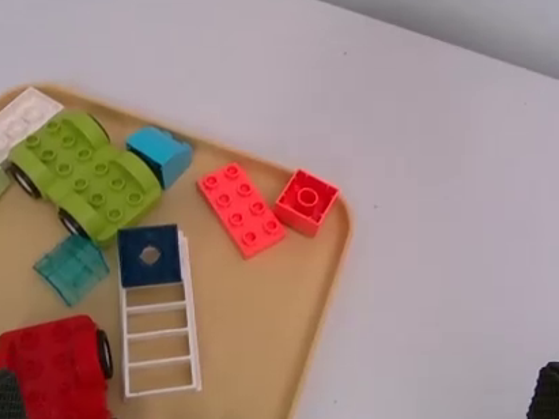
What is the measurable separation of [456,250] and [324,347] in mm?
118

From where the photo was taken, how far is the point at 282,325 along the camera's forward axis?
327mm

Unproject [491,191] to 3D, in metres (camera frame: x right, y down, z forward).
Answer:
(0.159, -0.014, 0.397)

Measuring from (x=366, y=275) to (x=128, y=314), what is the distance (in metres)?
0.154

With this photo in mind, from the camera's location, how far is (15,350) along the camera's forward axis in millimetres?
280

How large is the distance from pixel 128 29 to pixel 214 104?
106mm

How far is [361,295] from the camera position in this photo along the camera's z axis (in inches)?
13.63

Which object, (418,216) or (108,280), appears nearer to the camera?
(108,280)

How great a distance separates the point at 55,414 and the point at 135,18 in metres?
0.321

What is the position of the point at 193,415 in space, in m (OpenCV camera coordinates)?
(-0.048, 0.115, 0.296)

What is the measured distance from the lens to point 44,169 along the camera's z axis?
1.094 feet

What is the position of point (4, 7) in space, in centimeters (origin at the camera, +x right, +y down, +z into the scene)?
(-23.0, -16.9, 43.8)

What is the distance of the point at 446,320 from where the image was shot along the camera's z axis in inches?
13.55

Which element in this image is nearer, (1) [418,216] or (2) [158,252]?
(2) [158,252]

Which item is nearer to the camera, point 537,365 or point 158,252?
point 158,252

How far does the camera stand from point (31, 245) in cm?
33.4

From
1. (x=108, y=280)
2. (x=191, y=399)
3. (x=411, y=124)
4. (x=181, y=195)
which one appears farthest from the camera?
(x=411, y=124)

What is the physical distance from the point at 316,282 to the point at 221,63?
20.2 cm

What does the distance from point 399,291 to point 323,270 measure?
0.053 meters

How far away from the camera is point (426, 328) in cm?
34.0

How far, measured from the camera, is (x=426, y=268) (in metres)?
0.360

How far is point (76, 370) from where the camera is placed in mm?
276

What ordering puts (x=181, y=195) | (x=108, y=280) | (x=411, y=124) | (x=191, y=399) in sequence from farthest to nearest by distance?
1. (x=411, y=124)
2. (x=181, y=195)
3. (x=108, y=280)
4. (x=191, y=399)
